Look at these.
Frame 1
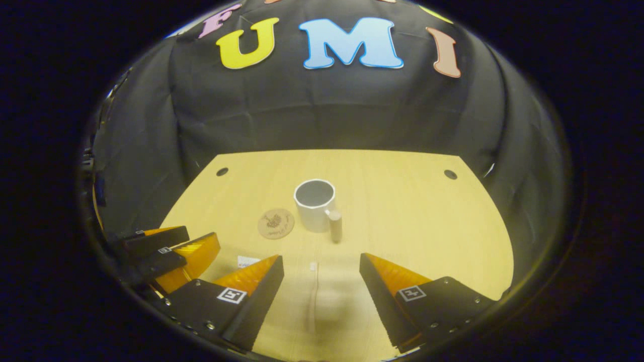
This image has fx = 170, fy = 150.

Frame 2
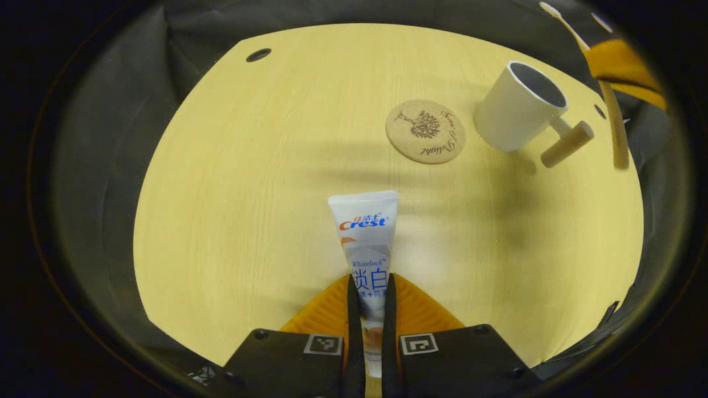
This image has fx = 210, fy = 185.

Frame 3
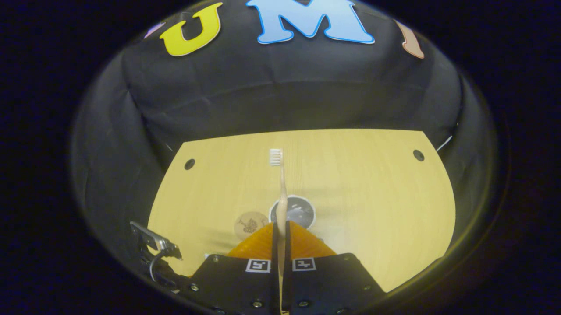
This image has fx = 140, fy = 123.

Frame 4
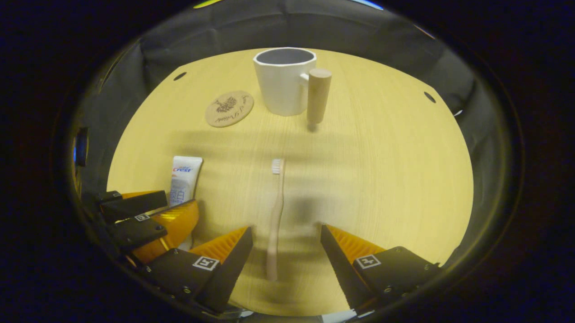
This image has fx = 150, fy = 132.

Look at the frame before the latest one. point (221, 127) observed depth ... 57.7 centimeters
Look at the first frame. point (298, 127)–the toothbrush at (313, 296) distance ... 64.5 centimeters
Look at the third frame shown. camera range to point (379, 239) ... 21.4 centimeters
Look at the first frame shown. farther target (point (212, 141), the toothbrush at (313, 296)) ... point (212, 141)
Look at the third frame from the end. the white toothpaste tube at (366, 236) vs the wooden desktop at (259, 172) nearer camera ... the white toothpaste tube
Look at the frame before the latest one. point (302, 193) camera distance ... 34.2 centimeters
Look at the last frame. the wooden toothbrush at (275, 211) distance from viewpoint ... 16.7 centimeters
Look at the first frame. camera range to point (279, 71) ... 45.7 centimeters
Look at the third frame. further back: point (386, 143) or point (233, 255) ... point (386, 143)
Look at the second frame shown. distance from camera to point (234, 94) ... 30.0 centimeters
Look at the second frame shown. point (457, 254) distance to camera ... 21.7 centimeters
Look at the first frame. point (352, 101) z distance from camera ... 51.1 centimeters
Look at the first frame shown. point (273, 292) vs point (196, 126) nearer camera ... point (273, 292)
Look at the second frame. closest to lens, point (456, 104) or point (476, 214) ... point (476, 214)
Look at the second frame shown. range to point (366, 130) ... 26.2 centimeters
